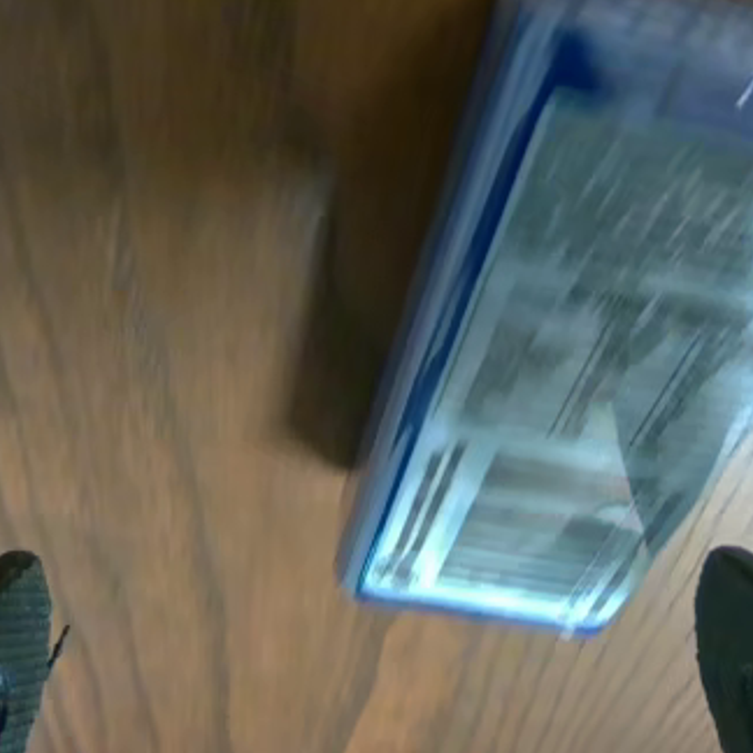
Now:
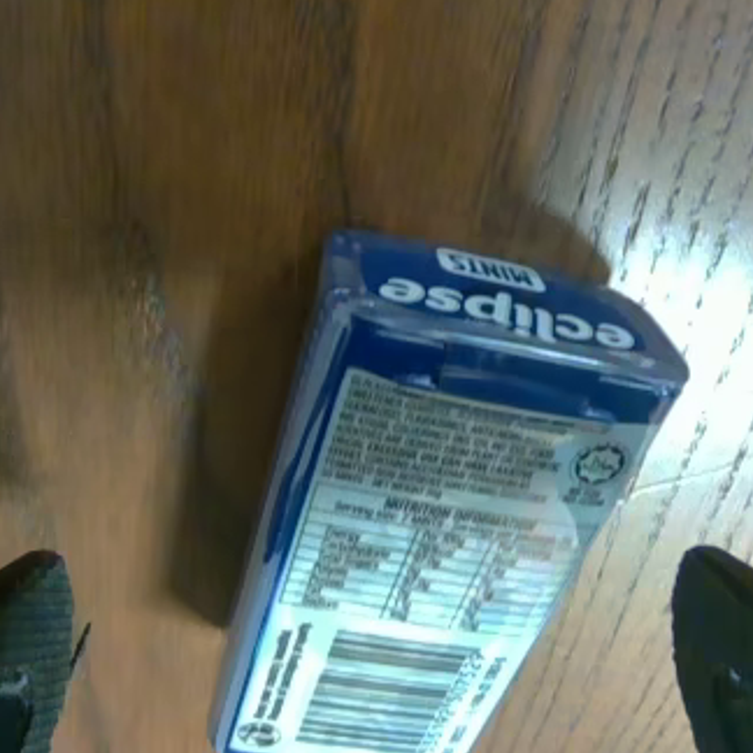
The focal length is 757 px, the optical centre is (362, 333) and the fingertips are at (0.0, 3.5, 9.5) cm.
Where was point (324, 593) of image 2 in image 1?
[486, 405]
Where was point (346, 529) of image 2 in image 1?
[520, 324]
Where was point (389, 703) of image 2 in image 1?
[543, 544]
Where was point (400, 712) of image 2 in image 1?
[554, 555]
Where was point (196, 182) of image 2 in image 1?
out of view
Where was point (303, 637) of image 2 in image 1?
[456, 460]
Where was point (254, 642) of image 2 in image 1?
[398, 469]
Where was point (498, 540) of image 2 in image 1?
[704, 337]
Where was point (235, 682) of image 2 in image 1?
[370, 519]
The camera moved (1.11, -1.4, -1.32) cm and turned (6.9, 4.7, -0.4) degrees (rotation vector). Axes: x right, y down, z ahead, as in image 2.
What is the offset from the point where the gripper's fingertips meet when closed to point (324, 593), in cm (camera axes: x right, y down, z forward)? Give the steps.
In image 1: (486, 405)
Lens distortion: small
Corrected for the turn = (486, 405) rotated by (-6.9, -4.7, 0.4) degrees = (424, 498)
Parallax in x = 424 - 324 = 100 px
Pixels from centre = 424 - 362 = 62 px
Depth = (focal length * move right - pixels from centre * move ahead) / parallax = (757 * 1.11 - 62 * (-1.32)) / 100 = (840.27 - (-81.84)) / 100 = 922.11 / 100 = 9.2 cm
Right of the camera = (x - centre x) * depth / focal length = (324 - 362) * 9.2 / 757 = -0.5 cm
Down from the camera = (y - centre y) * depth / focal length = (593 - 333) * 9.2 / 757 = 3.2 cm
From the fingertips = (right, down, depth) - fingertips = (-0.5, 3.2, 9.2) - (0.0, 3.5, 9.5) = (-0.5, -0.3, -0.3) cm
Would the fingertips close on that exact spot? yes
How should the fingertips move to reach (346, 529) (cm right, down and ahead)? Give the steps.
In image 1: (520, 324)
Lens distortion: small
Corrected for the turn = (520, 324) rotated by (-6.9, -4.7, 0.4) degrees = (457, 416)
Parallax in y = 416 - 529 = -113 px
Pixels from centre = 416 - 333 = 83 px
Depth = (focal length * move down - pixels from centre * move ahead) / parallax = (757 * (-1.4) - 83 * (-1.32)) / (-113) = (-1059.8 - (-109.56)) / (-113) = -950.24 / (-113) = 8.4 cm
Right of the camera = (x - centre x) * depth / focal length = (346 - 362) * 8.4 / 757 = -0.2 cm
Down from the camera = (y - centre y) * depth / focal length = (529 - 333) * 8.4 / 757 = 2.2 cm
From the fingertips = (right, down, depth) - fingertips = (-0.2, 2.2, 8.4) - (0.0, 3.5, 9.5) = (-0.2, -1.3, -1.1) cm
Would the fingertips close on that exact spot? maybe
